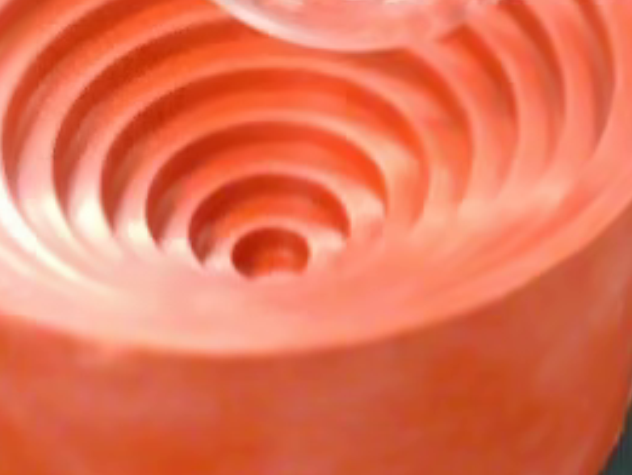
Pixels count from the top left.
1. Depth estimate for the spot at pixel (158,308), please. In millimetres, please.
136
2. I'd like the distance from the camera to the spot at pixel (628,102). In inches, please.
6.2
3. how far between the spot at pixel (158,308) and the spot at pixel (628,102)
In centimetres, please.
5.7
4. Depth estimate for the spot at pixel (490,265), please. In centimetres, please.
14.1
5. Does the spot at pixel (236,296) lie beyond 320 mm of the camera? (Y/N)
N
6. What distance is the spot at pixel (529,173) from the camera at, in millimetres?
163
